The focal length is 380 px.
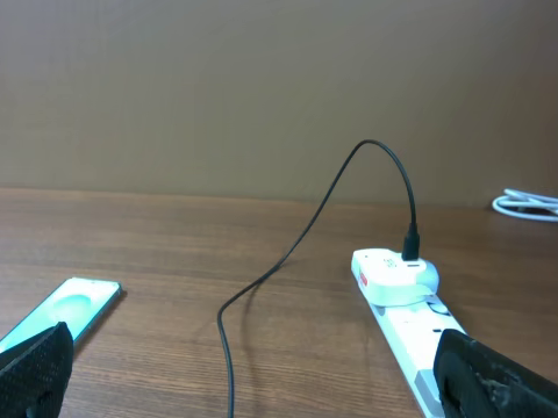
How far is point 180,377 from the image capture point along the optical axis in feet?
1.006

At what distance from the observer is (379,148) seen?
611mm

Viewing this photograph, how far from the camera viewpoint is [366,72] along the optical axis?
0.563 metres

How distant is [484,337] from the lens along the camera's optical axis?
1.204 ft

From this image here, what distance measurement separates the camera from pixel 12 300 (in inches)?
15.04

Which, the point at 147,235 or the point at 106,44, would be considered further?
the point at 106,44

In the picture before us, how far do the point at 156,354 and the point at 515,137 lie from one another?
589mm

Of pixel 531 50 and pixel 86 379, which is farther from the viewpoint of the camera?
pixel 531 50

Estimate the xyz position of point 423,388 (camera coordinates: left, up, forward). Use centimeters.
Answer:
(-10.8, -13.5, 28.9)

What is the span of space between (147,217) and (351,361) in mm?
375

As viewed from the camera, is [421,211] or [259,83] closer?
[259,83]

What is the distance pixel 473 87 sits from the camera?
0.566 m

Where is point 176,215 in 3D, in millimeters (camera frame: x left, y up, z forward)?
(161, -10, 580)

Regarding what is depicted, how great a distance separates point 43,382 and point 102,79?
0.604 metres

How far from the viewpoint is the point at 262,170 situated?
635 mm

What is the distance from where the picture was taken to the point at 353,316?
385 mm

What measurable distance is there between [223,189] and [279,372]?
0.389 m

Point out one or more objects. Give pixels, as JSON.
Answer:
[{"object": "cable", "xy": [281, 261]}]
